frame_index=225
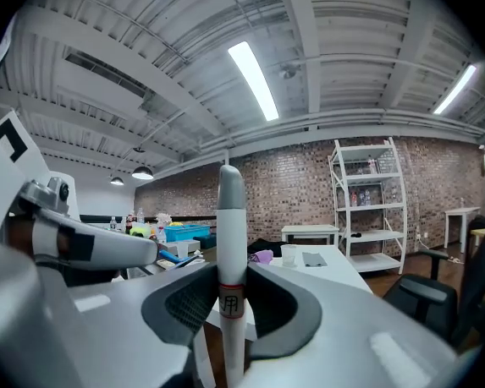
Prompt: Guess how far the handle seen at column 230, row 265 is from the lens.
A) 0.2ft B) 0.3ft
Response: B) 0.3ft

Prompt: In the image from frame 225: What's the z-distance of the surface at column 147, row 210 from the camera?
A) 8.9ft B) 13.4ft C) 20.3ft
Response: B) 13.4ft

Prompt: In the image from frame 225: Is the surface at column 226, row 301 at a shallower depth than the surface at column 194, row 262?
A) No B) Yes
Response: B) Yes

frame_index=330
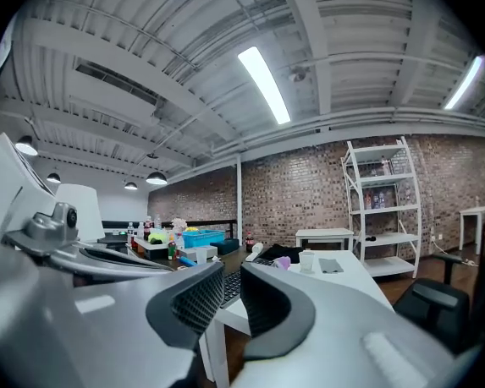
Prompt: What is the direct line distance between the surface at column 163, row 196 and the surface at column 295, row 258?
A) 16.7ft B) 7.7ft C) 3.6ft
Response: A) 16.7ft

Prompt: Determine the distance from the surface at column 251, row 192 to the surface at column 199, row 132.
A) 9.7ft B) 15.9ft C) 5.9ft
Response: C) 5.9ft

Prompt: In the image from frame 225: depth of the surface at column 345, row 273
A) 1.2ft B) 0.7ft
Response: A) 1.2ft

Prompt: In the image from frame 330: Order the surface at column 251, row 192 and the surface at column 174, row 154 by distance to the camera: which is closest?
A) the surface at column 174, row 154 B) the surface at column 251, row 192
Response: B) the surface at column 251, row 192

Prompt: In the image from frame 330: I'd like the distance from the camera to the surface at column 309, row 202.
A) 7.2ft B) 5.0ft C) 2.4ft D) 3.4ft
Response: A) 7.2ft

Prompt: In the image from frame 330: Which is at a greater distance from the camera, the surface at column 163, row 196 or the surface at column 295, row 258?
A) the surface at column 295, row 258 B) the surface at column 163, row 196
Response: B) the surface at column 163, row 196

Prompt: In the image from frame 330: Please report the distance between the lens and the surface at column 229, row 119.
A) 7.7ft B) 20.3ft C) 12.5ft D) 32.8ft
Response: A) 7.7ft

